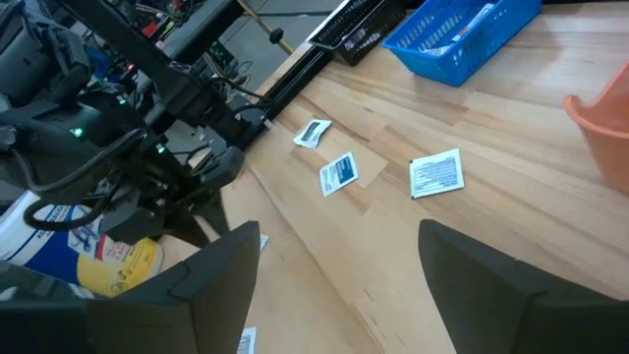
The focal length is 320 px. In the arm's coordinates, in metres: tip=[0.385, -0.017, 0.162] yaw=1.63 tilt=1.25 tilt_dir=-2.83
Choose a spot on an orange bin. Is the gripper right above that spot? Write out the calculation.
Orange bin: at (601, 118)
Spot straight below the gripper: below the picture
Gap right in the picture ≈ 0.132 m
Gap up in the picture ≈ 0.114 m
Picture right, in the arm's axes = (cos(yaw), sin(yaw)) = (cos(1.63), sin(1.63)) = (-0.059, 0.998)
Picture up, in the arm's axes = (-sin(yaw), cos(yaw)) = (-0.998, -0.059)
Move = gap right · picture right + gap up · picture up = 0.132 · (-0.059, 0.998) + 0.114 · (-0.998, -0.059) = (-0.122, 0.125) m
New position = tip + move = (0.385, -0.017) + (-0.122, 0.125) = (0.263, 0.108) m
Length of the move = √((-0.122)² + 0.125²) = 0.175 m
Lined up (within 0.02 m)? 0.175 ≥ 0.02, so no
